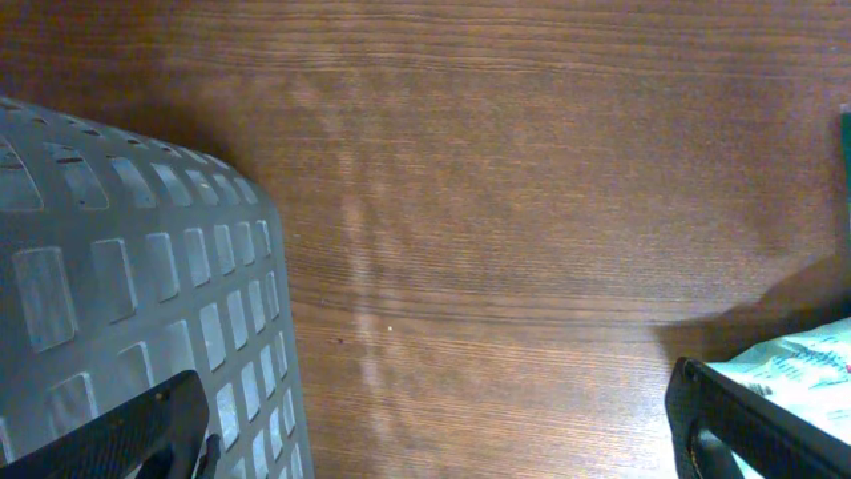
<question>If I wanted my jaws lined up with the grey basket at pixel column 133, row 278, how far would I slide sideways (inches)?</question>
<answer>left 3.8 in</answer>
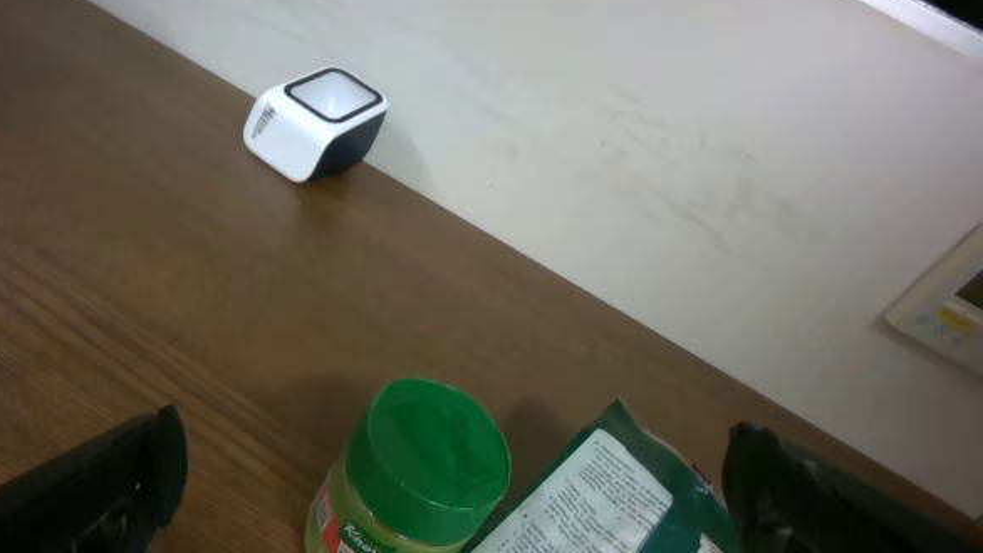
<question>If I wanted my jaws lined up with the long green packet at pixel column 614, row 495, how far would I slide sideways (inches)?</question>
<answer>right 3.4 in</answer>
